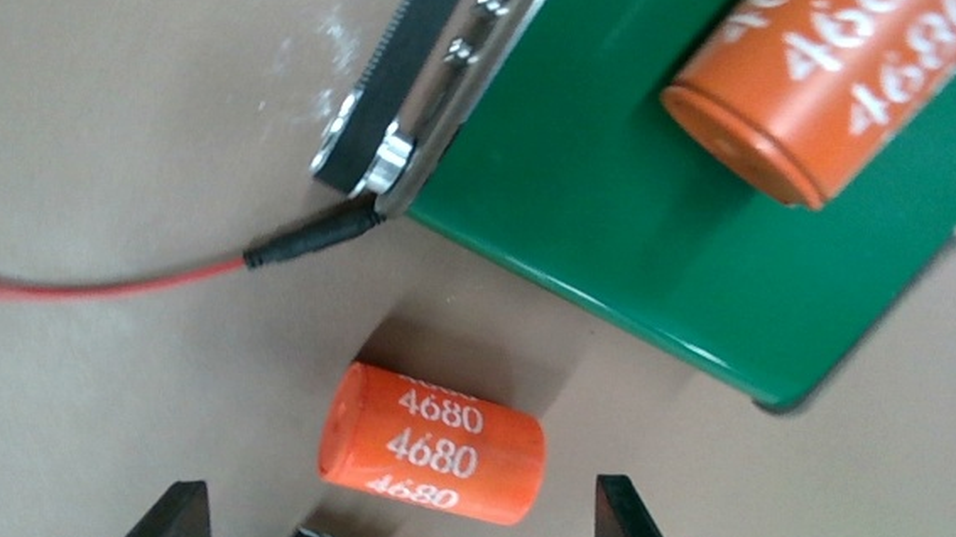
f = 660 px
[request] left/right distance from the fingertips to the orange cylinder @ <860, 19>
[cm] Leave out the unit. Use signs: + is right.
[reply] +10.1
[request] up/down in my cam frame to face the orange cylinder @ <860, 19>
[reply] up
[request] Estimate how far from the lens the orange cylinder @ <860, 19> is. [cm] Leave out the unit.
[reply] 14.2
